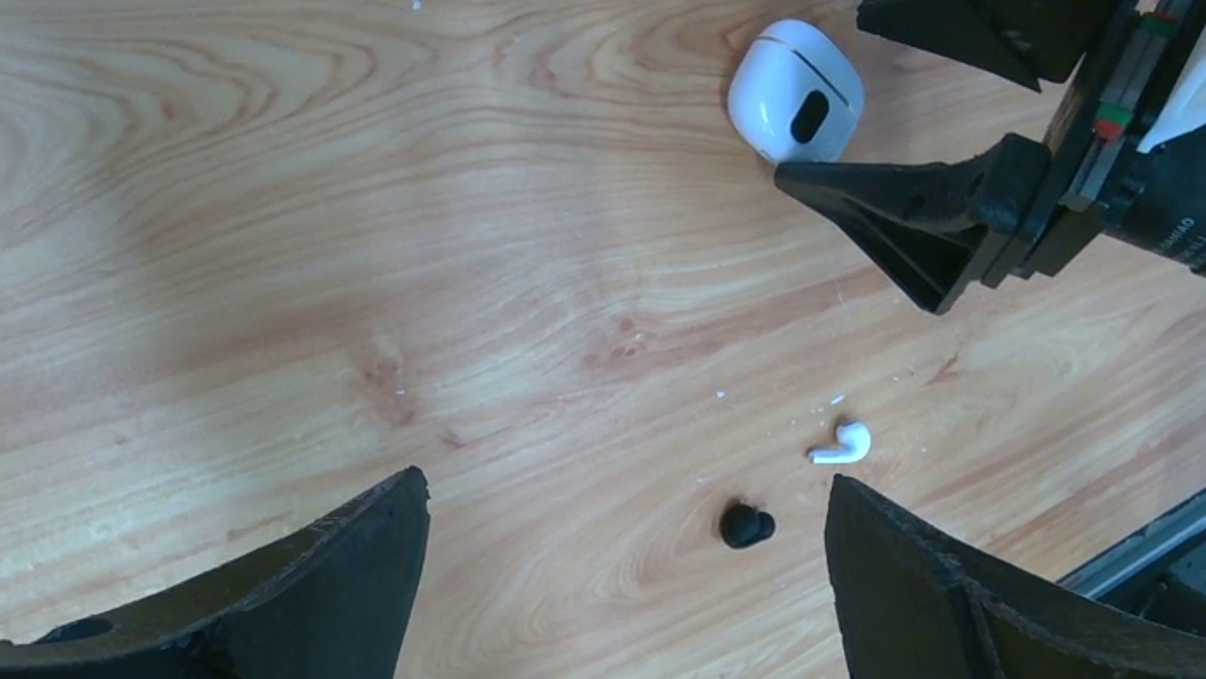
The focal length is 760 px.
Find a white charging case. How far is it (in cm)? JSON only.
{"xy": [794, 101], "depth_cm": 26.7}
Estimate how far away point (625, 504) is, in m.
0.318
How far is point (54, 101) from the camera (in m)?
0.188
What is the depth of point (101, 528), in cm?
22.4
